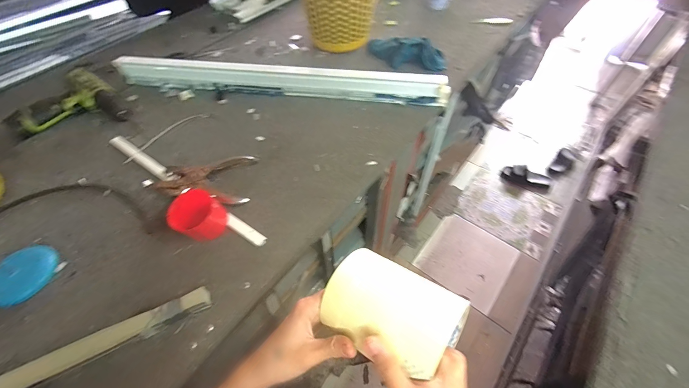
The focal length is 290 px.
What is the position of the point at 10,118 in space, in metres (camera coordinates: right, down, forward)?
(-0.655, -0.147, 0.573)

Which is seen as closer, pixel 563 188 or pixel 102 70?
pixel 102 70

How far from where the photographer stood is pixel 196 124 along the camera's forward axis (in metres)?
0.607

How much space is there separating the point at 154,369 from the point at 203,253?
0.149m

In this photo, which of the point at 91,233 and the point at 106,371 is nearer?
the point at 106,371

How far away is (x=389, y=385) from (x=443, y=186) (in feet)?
4.679

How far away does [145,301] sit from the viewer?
0.397 meters

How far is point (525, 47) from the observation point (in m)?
1.504

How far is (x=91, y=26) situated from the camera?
1.274 m

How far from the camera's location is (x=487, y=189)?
1.710 m

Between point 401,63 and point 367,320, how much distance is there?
60.1cm

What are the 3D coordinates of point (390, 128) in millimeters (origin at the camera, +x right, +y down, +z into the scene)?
(89, -128, 568)

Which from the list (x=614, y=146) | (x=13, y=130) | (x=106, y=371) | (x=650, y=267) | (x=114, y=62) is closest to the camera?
(x=106, y=371)

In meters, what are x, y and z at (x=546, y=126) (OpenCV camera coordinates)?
(1.447, -0.481, 2.090)

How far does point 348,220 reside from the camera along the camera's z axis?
0.710m

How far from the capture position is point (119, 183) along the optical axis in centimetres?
51.1

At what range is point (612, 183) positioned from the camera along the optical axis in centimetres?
141.5

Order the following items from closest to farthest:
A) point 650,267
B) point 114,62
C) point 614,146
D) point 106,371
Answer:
point 106,371, point 650,267, point 114,62, point 614,146

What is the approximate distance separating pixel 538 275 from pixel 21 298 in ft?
5.261

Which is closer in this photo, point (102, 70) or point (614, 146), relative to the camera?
point (102, 70)

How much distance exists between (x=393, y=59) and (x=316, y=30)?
0.197m

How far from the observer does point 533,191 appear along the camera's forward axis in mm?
1679

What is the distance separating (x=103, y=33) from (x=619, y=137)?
2502mm
